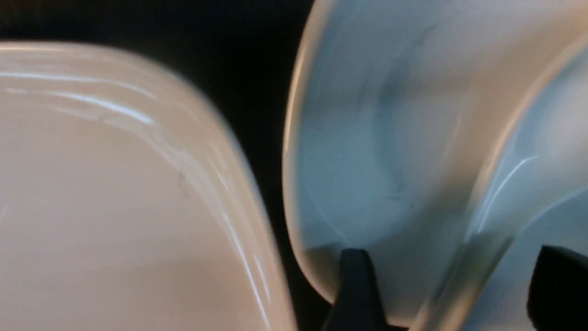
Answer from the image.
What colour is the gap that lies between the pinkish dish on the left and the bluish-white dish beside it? Black or very dark
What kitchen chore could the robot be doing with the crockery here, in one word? Dishwashing
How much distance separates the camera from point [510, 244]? about 14.5 cm
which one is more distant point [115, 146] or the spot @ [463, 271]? the spot @ [463, 271]
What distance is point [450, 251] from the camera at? about 14.3 cm
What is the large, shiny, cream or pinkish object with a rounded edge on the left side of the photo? A plate or shallow dish
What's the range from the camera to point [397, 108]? about 12.5 cm
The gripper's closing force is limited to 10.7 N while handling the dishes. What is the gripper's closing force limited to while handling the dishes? The closing force is limited to 10.7 N.
